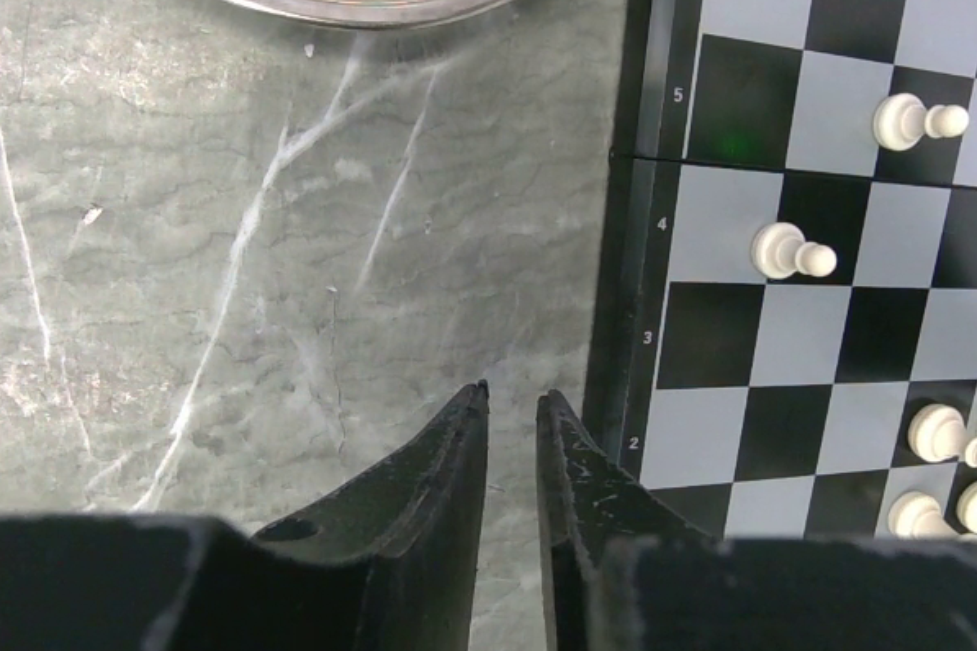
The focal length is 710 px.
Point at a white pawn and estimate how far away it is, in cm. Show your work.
Location: (905, 120)
Edges: (874, 121), (967, 121)
Apparent span = 967 - 874 = 93 px
Actual span ≈ 2.4 cm
Depth = focal length · actual span / apparent span = 710 · 2.4 / 93 = 18.3 cm
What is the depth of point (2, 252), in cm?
15.6
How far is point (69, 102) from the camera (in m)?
0.153
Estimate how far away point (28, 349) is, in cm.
16.3
